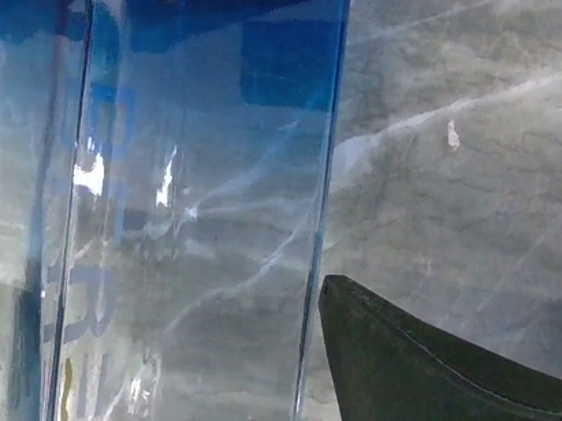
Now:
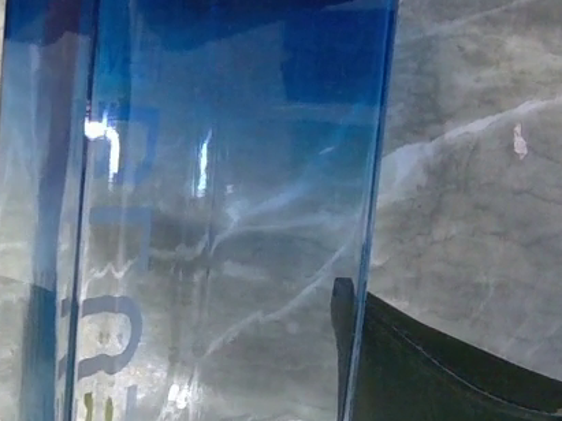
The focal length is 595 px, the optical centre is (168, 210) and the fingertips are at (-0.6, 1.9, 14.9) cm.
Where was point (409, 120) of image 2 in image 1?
[357, 115]
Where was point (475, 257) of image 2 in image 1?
[414, 240]
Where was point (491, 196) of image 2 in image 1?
[428, 184]
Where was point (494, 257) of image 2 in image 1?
[431, 240]
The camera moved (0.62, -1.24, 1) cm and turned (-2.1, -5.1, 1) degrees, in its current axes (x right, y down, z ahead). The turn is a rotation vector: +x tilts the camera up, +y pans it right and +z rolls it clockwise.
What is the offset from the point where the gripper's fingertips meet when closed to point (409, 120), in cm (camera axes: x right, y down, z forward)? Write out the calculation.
In image 1: (357, 115)
Lens distortion: small
With the camera's turn undone = (357, 115) rotated by (2.1, 5.1, -1) degrees = (417, 85)
Parallax in y = 85 - 120 = -35 px
Pixels from centre = 85 - 210 = -125 px
Depth = (focal length × move down - pixels from centre × move ahead) / parallax = (595 × (-1.24) - (-125) × 1) / (-35) = (-737.8 - (-125)) / (-35) = -612.8 / (-35) = 17.5 cm
Right of the camera = (x - centre x) × depth / focal length = (409 - 168) × 17.5 / 595 = 7.1 cm
Down from the camera = (y - centre y) × depth / focal length = (120 - 210) × 17.5 / 595 = -2.6 cm
From the fingertips = (right, down, depth) - fingertips = (7.1, -2.6, 17.5) - (-0.6, 1.9, 14.9) = (7.7, -4.5, 2.6) cm
Between the fingers? no
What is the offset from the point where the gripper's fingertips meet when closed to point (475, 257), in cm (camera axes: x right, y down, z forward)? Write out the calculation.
In image 1: (414, 240)
Lens distortion: small
With the camera's turn undone = (414, 240) rotated by (2.1, 5.1, -1) degrees = (479, 214)
Parallax in y = 214 - 257 = -43 px
Pixels from centre = 214 - 210 = 4 px
Depth = (focal length × move down - pixels from centre × move ahead) / parallax = (595 × (-1.24) - 4 × 1) / (-43) = (-737.8 - 4) / (-43) = -741.8 / (-43) = 17.3 cm
Right of the camera = (x - centre x) × depth / focal length = (475 - 168) × 17.3 / 595 = 8.9 cm
Down from the camera = (y - centre y) × depth / focal length = (257 - 210) × 17.3 / 595 = 1.4 cm
From the fingertips = (right, down, depth) - fingertips = (8.9, 1.4, 17.3) - (-0.6, 1.9, 14.9) = (9.5, -0.5, 2.4) cm
Between the fingers? no
